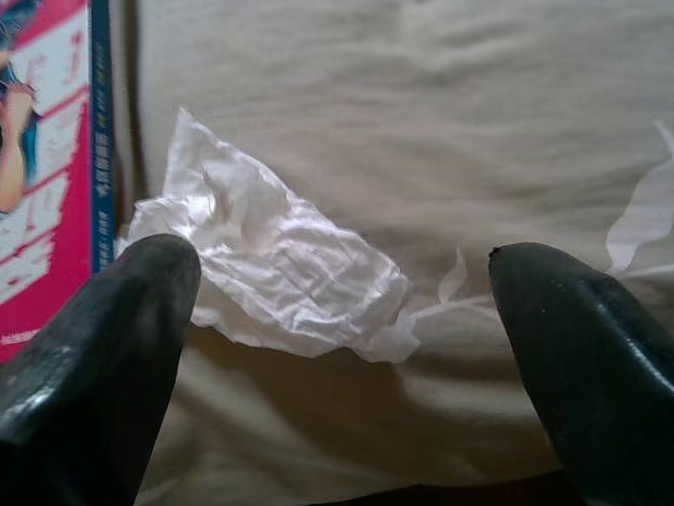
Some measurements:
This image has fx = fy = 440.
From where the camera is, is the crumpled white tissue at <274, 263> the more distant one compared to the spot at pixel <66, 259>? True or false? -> false
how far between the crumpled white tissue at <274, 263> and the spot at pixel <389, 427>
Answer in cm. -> 8.1
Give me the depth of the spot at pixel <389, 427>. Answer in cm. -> 16.9
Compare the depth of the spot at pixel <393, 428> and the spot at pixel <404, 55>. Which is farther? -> spot at pixel <404, 55>
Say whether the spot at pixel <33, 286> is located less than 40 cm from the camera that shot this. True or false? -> true
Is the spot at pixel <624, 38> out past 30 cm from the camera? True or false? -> false
